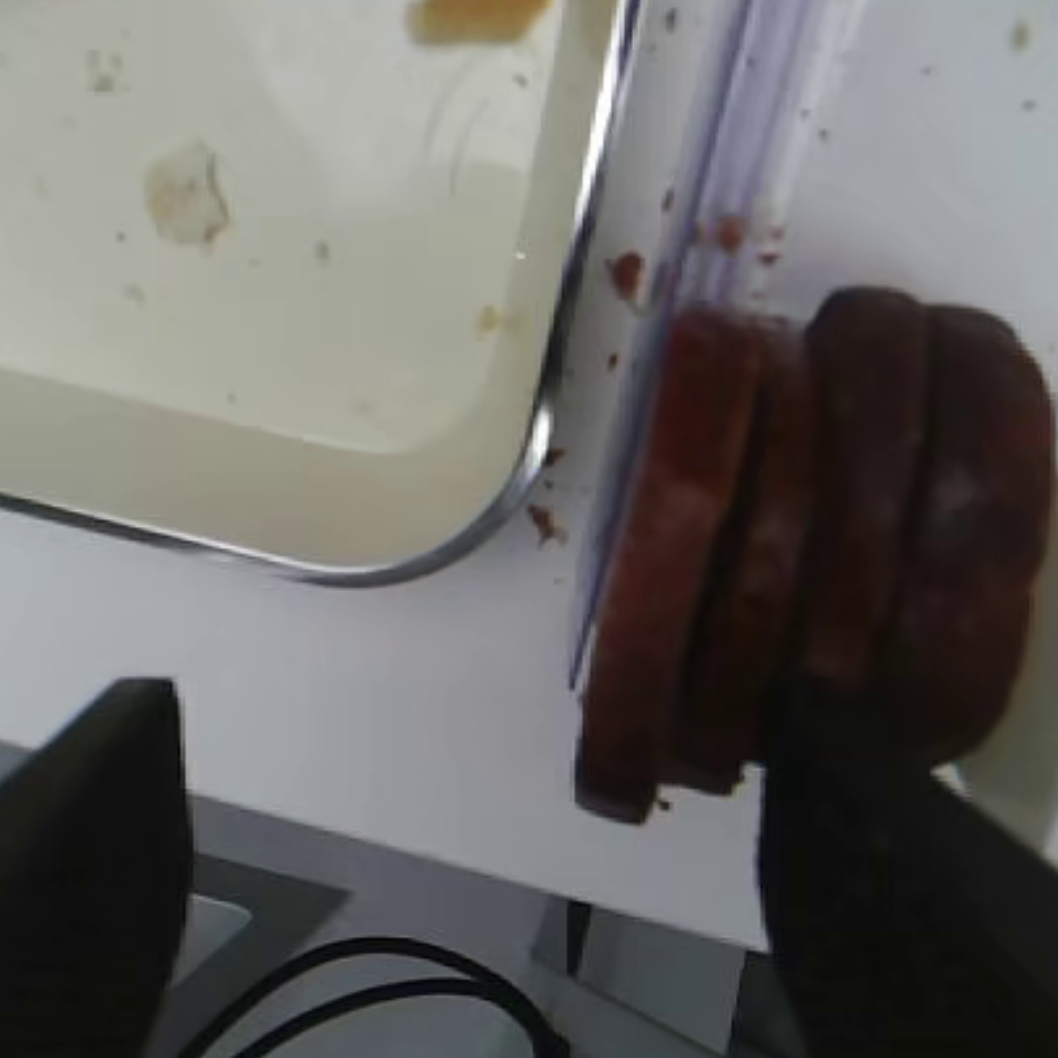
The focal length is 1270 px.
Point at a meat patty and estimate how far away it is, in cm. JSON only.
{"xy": [711, 364], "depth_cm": 13.0}
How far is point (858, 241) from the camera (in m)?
0.174
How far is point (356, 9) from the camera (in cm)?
17.2
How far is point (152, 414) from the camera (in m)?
0.196
